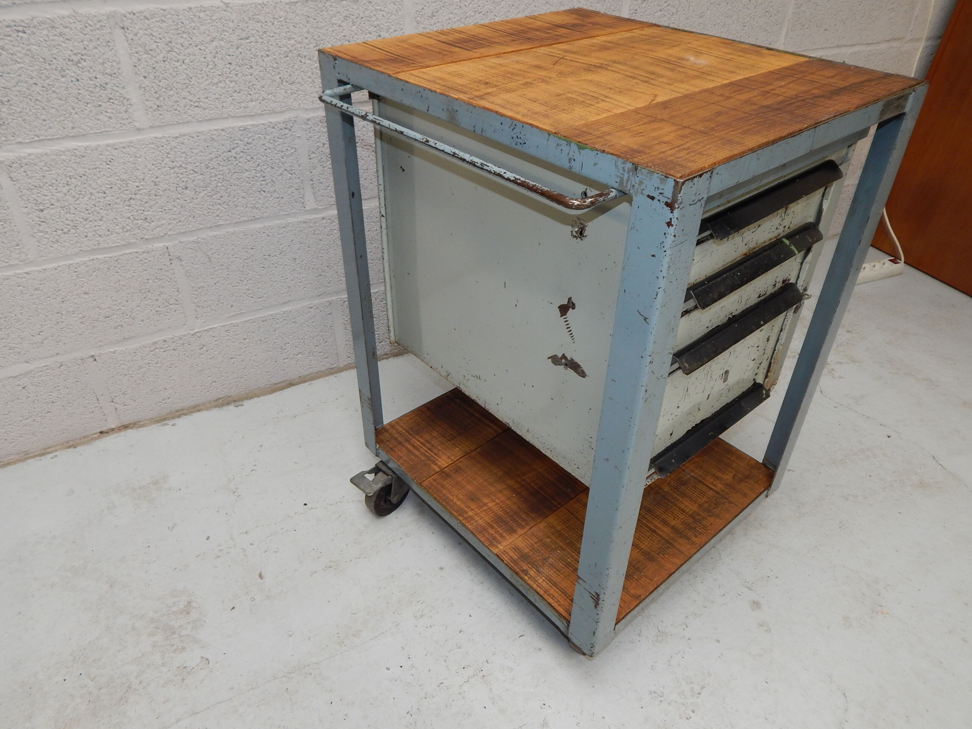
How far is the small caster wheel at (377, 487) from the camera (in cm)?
130.6
